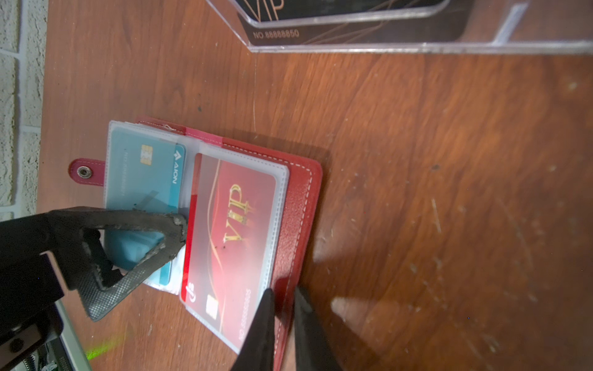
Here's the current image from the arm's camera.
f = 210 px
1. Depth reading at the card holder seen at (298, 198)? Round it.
9 centimeters
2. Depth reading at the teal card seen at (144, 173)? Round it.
13 centimeters
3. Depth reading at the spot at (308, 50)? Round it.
9 centimeters
